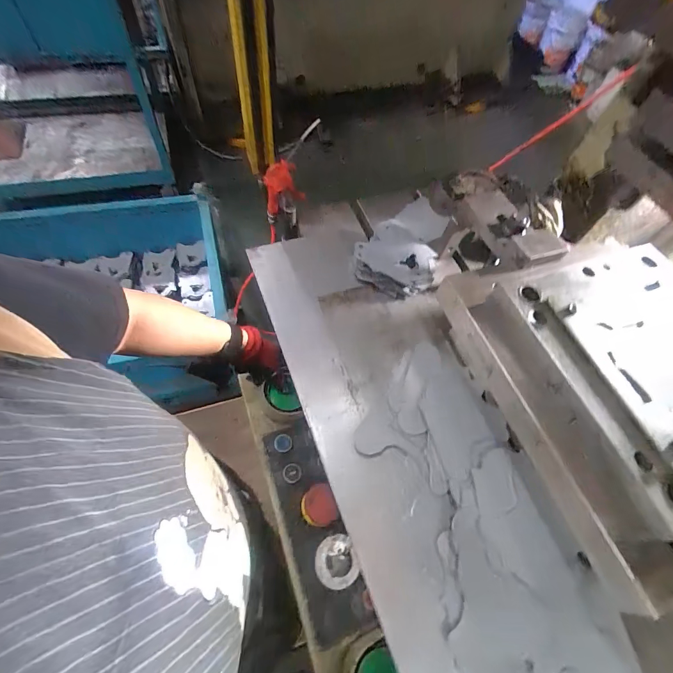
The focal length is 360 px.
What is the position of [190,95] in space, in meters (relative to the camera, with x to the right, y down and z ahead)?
(-0.884, -1.461, 2.153)

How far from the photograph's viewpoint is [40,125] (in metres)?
2.00

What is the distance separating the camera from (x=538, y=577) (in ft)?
1.48

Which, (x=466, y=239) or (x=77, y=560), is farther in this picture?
(x=466, y=239)

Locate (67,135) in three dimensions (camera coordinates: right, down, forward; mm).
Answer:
(-1523, -1135, 2014)

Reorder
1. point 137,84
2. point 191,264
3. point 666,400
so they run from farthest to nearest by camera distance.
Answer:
point 137,84, point 191,264, point 666,400

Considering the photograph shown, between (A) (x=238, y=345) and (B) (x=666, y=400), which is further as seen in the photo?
(A) (x=238, y=345)

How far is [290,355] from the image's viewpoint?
61.9cm

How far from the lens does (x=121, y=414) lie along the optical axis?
0.26 m

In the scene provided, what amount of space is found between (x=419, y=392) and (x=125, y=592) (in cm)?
45.3

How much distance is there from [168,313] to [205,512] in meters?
0.26

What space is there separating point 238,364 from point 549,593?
52.8 cm

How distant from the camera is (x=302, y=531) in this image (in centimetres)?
55.5

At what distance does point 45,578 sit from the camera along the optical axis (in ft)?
0.56

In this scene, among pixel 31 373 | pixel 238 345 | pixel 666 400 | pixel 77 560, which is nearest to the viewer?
pixel 77 560

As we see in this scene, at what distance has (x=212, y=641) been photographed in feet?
0.73

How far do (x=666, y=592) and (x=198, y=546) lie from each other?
0.47 m

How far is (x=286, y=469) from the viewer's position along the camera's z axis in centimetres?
57.8

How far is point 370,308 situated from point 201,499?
467mm

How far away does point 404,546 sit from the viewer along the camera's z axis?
0.49m

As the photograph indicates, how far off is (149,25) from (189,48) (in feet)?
1.32

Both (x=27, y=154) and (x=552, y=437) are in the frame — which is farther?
(x=27, y=154)

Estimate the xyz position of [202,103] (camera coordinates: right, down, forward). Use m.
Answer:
(-0.838, -1.458, 2.225)
